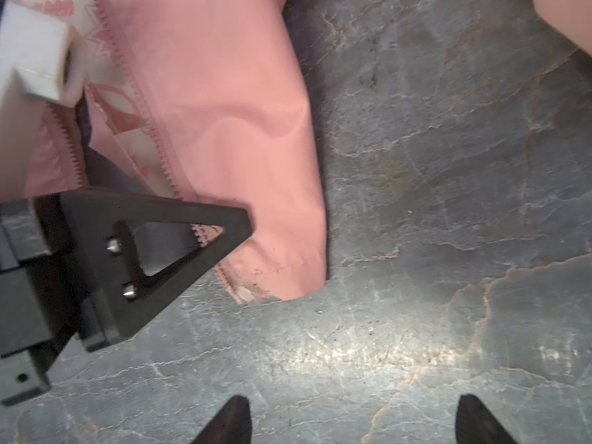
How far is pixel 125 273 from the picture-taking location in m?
0.17

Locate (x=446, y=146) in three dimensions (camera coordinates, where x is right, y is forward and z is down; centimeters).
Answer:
(7.9, 16.1, -3.7)

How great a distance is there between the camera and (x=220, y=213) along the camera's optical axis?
187mm

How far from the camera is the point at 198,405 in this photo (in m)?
0.24

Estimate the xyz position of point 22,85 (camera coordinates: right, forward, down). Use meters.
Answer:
(-0.110, 0.158, -0.052)

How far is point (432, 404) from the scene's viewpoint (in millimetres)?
169

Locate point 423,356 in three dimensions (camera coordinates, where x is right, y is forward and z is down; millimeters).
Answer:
(71, 171, 69)

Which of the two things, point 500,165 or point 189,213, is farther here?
point 189,213

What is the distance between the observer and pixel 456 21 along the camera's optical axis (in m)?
0.16

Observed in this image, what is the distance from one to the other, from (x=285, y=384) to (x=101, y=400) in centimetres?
16.8

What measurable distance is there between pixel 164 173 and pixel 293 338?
0.411 ft

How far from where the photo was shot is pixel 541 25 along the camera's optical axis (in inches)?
5.47

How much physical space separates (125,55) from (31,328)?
137 millimetres

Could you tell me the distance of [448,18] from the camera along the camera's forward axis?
15.9 cm

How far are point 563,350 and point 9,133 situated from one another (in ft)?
0.86

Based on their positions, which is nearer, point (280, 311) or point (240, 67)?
point (240, 67)

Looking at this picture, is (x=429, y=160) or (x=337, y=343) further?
(x=337, y=343)

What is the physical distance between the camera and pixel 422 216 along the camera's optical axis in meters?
0.17

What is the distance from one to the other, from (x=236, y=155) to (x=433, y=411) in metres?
0.17

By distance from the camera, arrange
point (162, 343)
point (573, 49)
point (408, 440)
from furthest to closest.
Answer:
point (162, 343) > point (408, 440) > point (573, 49)

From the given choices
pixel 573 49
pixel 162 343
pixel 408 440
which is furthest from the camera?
pixel 162 343

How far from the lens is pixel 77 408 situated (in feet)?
0.99

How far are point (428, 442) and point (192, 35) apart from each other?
0.788ft
